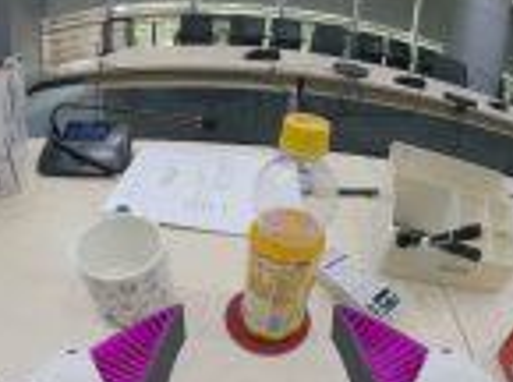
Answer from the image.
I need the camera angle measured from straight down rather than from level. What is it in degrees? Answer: 58 deg
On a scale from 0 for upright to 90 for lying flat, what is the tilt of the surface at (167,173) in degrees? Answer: 86 deg
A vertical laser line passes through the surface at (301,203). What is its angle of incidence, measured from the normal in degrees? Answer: 71 deg
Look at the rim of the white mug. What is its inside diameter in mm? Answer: 88 mm
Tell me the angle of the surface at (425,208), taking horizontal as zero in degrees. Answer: 89 deg
